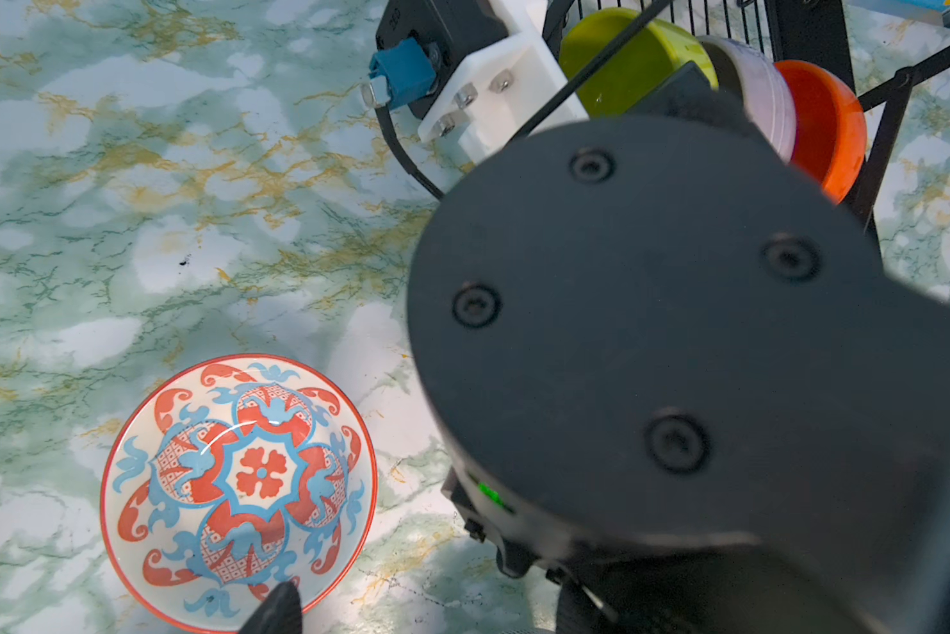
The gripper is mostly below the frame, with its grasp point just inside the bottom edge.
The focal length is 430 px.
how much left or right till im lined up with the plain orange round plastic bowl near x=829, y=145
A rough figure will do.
24 centimeters right

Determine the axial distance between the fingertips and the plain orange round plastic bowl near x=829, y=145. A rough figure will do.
About 21 centimeters

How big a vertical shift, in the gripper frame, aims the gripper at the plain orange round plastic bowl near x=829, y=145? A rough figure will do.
8 centimeters up

